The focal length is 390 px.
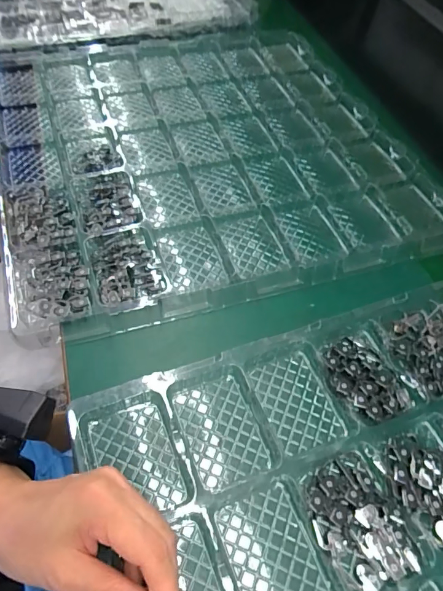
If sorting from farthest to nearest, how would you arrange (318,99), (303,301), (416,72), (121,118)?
(416,72), (318,99), (121,118), (303,301)

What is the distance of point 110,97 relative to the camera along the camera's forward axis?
57.2 cm

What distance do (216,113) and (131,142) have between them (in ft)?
0.44

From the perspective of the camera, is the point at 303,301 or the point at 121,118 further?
the point at 121,118

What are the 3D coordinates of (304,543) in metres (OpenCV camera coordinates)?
(0.059, 0.179, 0.277)

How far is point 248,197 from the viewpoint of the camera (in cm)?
47.9

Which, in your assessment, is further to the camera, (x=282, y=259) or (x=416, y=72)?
(x=416, y=72)

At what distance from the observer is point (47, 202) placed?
1.414 ft

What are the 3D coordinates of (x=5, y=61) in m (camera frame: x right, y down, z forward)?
(-0.323, -0.347, 0.581)

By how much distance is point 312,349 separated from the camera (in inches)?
14.15

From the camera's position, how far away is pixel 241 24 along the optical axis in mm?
728

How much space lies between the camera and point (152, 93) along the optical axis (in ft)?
1.93

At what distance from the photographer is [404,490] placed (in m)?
0.30

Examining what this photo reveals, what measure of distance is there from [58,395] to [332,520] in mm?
624

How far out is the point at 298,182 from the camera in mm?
506

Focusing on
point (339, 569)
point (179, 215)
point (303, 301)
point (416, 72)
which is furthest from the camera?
point (416, 72)

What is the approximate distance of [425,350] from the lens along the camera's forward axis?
37.3 cm

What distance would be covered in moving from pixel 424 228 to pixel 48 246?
425 millimetres

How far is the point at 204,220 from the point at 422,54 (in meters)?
1.42

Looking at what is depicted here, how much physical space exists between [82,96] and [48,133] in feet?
0.31

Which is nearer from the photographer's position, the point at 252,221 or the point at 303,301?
the point at 303,301

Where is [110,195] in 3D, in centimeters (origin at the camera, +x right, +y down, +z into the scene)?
(-12.9, -11.4, 44.9)

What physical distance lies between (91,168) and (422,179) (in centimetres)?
41.1
